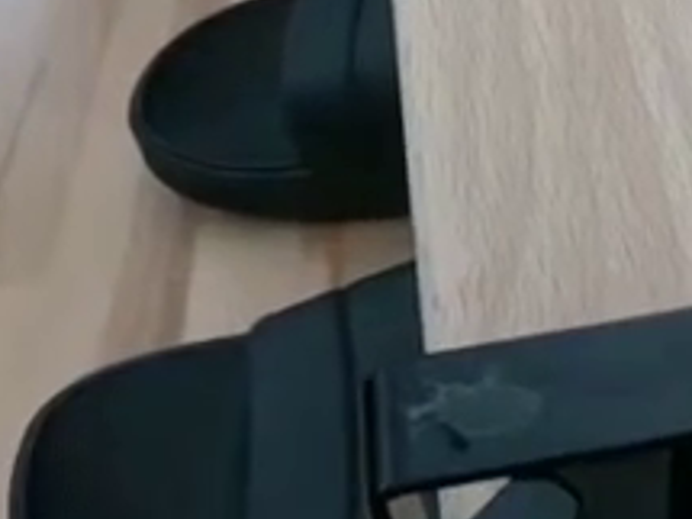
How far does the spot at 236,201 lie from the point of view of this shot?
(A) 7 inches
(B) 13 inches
B

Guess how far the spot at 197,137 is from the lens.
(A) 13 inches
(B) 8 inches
A

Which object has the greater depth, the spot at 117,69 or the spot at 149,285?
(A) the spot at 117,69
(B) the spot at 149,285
A

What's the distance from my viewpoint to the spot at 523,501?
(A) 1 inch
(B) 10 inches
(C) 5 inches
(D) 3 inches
D

